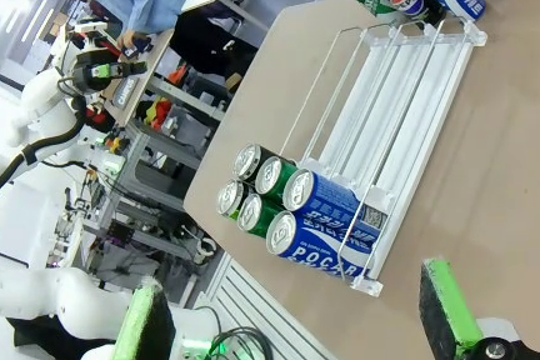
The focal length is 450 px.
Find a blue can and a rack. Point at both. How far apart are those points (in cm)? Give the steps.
Blue can: pixel (314, 198), depth ≈ 50.4 cm
Rack: pixel (374, 136), depth ≈ 67.4 cm
Difference across the image ≈ 11.4 cm
Depth difference = 67.4 - 50.4 = 17.0 cm
Distance = √(difference across the image² + depth difference²) = √(11.4² + 17.0²) = 20.5 cm
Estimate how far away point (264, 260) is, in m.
0.762
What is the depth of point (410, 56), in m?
0.689
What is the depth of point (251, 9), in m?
4.366
